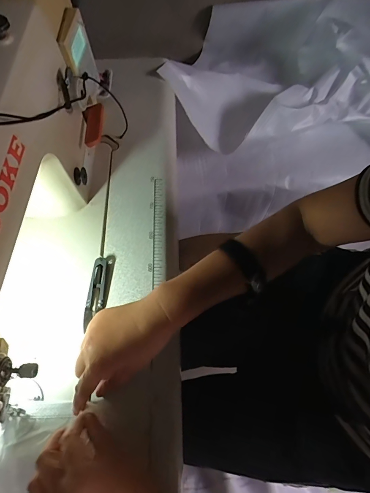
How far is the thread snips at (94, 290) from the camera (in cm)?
41.8
